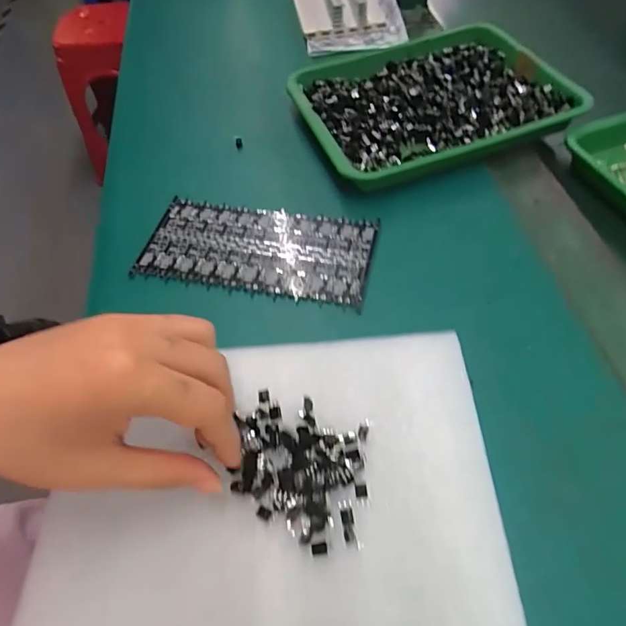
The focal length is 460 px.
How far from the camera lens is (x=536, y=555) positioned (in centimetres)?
22.7

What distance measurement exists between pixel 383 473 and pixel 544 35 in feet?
2.388

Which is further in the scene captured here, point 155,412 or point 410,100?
point 410,100

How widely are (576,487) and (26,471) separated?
25.0cm

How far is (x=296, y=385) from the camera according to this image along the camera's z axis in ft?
0.834

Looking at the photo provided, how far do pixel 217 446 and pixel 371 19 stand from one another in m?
0.490

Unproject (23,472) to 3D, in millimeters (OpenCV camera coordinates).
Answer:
(-109, 60, 176)

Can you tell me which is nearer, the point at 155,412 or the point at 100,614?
the point at 155,412

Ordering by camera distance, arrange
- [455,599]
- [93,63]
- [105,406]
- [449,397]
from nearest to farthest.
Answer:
[105,406] → [455,599] → [449,397] → [93,63]

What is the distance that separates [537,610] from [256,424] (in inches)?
6.25

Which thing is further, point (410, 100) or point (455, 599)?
point (410, 100)

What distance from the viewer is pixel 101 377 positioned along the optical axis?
17.0 centimetres

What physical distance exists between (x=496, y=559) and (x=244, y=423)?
0.432ft

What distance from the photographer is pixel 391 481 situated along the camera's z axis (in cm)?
22.3

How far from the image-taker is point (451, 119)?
0.380m

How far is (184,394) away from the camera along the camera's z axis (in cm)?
18.3

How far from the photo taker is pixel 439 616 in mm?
193

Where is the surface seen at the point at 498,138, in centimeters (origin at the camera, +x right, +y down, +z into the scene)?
(14.0, -13.2, 34.9)

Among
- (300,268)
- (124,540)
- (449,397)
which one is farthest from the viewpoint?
(300,268)

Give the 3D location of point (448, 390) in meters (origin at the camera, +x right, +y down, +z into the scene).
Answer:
(0.072, 0.041, 0.245)

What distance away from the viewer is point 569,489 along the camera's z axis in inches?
9.21

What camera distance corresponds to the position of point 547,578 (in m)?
0.222

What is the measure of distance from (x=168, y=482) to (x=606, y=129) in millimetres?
407
